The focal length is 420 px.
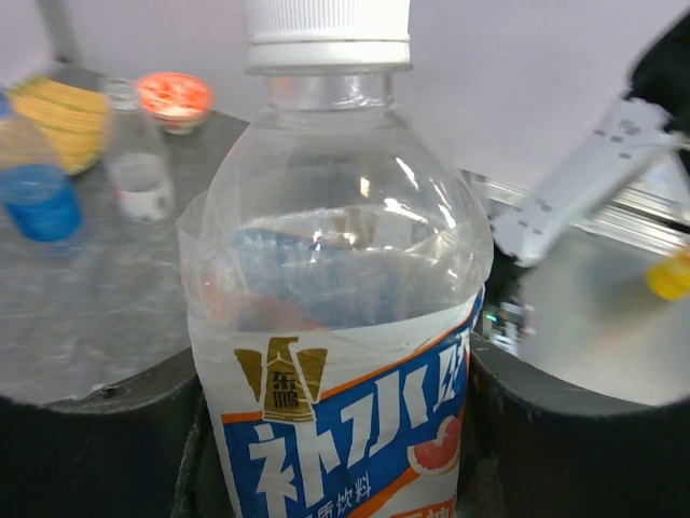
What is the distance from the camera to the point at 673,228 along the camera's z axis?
871 millimetres

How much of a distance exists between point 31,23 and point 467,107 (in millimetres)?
738

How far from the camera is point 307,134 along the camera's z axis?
3.09 inches

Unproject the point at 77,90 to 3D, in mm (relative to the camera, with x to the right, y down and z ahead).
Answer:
(-435, -270, 661)

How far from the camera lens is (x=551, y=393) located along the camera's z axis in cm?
7.5

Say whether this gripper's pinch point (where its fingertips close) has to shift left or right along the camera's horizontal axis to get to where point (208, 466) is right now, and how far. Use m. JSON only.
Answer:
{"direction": "left", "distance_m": 0.029}

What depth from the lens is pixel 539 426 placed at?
6.3 cm

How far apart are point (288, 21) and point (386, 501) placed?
86 mm

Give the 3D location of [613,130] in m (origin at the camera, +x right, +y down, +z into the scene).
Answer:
(0.251, -0.125, 0.399)

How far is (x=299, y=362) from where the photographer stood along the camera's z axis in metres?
0.068

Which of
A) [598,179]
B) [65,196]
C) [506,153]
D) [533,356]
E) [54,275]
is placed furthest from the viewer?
[506,153]

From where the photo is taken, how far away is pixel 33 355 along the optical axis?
44.6cm

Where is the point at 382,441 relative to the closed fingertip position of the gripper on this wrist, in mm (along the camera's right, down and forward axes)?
(7, 14, -74)

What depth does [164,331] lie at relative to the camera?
0.495 m

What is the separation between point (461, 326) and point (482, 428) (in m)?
0.028

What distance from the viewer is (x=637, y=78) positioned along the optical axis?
0.386 metres

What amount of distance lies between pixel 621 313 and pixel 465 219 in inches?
29.43

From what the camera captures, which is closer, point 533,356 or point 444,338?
point 444,338

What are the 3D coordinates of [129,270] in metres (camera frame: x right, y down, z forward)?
(-0.280, 0.012, 0.530)

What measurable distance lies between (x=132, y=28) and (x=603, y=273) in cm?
91.9

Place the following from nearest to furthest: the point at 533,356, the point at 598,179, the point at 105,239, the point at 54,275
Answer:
the point at 598,179 → the point at 54,275 → the point at 105,239 → the point at 533,356

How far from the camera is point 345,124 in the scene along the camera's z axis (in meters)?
0.078

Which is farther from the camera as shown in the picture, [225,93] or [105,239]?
[225,93]

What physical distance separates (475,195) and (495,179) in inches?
2.91

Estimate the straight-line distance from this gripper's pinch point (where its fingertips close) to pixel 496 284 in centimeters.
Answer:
40.1

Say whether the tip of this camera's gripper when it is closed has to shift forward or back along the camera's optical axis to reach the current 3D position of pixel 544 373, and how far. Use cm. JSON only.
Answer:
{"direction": "back", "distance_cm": 6.3}

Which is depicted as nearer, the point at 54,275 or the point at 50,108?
the point at 54,275
